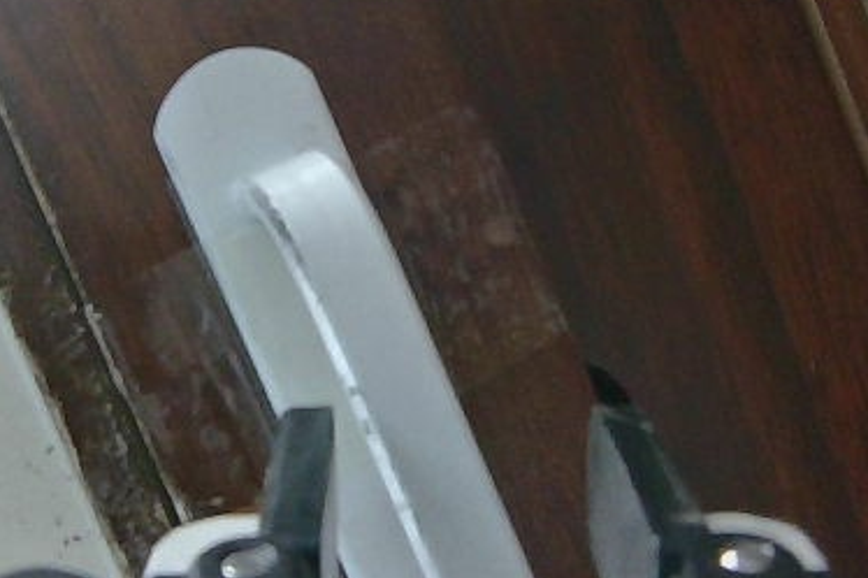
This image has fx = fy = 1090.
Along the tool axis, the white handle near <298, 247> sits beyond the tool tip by 0.029 m.
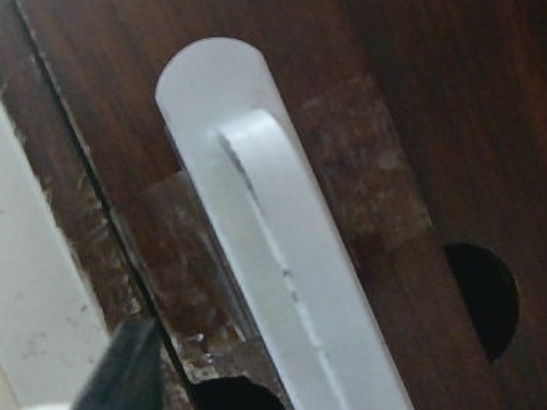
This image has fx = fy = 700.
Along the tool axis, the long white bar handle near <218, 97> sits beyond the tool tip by 0.028 m.
